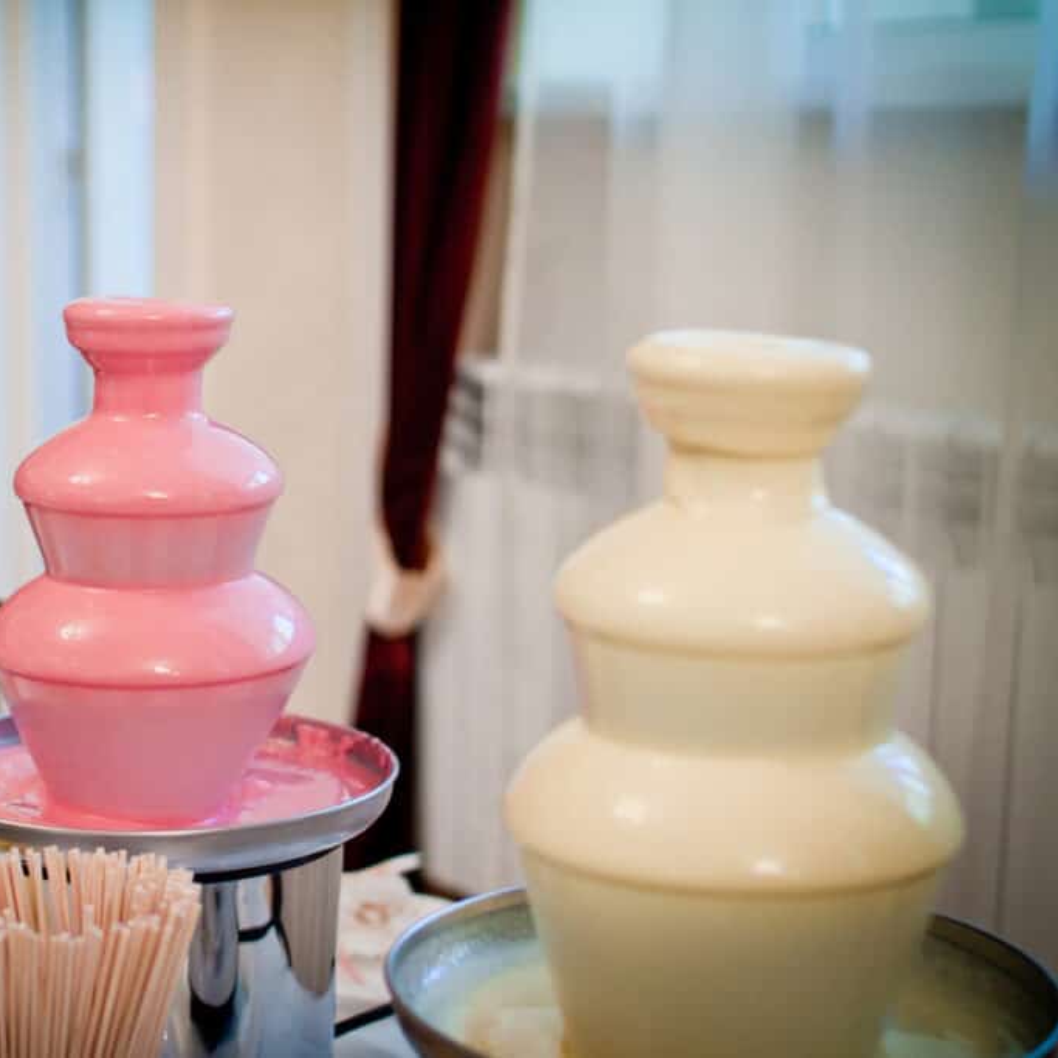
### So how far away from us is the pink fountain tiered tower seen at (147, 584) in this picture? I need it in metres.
roughly 1.478 m

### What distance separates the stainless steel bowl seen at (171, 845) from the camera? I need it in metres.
roughly 1.400 m

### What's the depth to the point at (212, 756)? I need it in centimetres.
roughly 149.1 cm

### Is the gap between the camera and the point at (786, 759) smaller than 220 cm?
yep

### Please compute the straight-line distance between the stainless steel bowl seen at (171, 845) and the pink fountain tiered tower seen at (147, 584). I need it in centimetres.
roughly 15.2 cm

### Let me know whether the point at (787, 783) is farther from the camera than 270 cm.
nope

